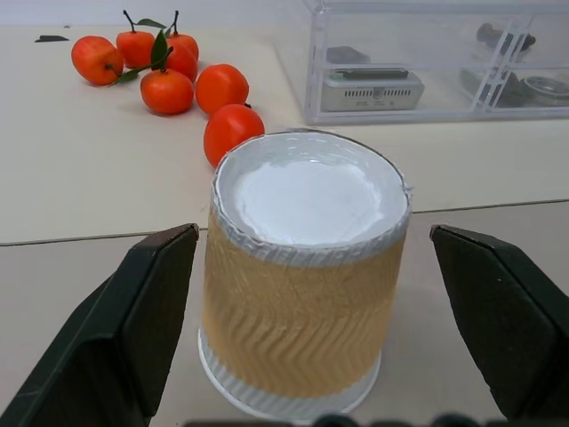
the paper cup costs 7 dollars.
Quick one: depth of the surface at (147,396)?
About 0.065 metres

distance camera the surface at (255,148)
About 0.108 metres

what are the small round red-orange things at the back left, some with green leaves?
they look like small fruits, maybe fake tangerines or persimmons.

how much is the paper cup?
7 dollars

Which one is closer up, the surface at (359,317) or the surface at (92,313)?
The surface at (92,313)

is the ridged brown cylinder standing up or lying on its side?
it's standing upright.

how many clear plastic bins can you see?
just one

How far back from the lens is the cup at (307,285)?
About 0.086 metres

